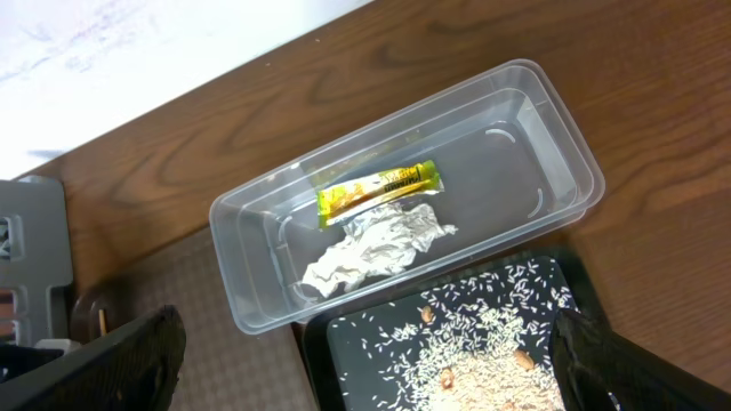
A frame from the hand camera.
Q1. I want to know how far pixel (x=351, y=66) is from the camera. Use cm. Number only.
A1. 45.8

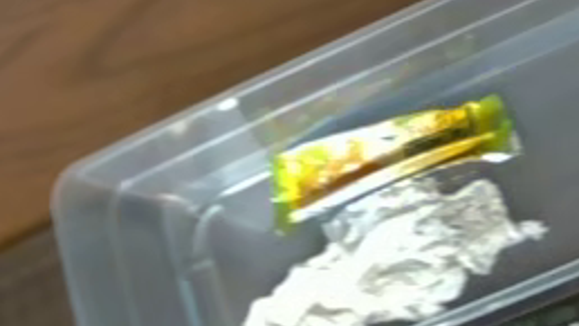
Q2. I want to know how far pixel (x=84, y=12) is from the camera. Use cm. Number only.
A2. 51.4

